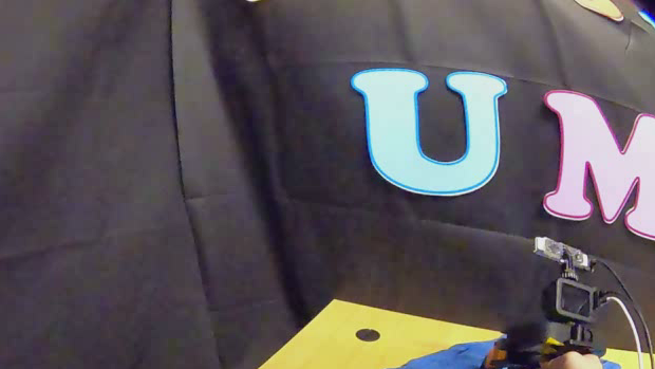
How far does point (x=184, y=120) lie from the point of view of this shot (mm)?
829

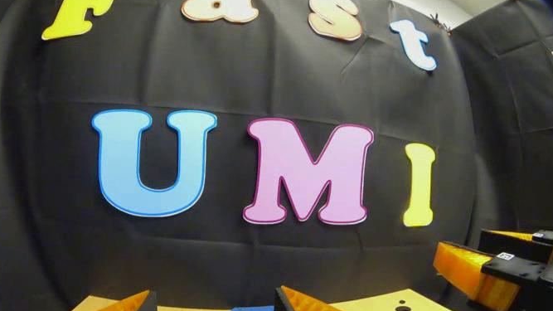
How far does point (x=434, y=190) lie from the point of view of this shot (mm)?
862

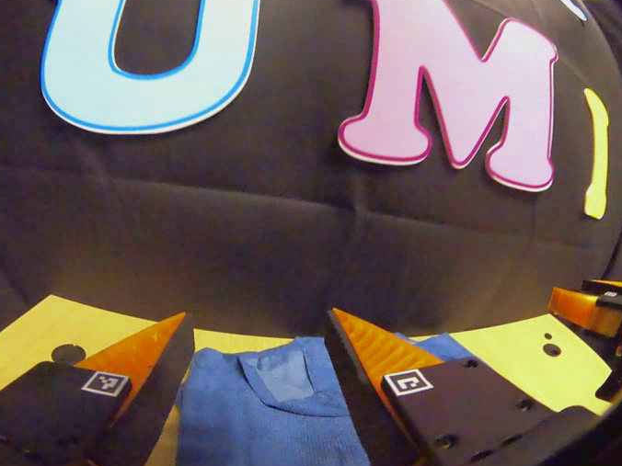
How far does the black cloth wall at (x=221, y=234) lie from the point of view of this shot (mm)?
343

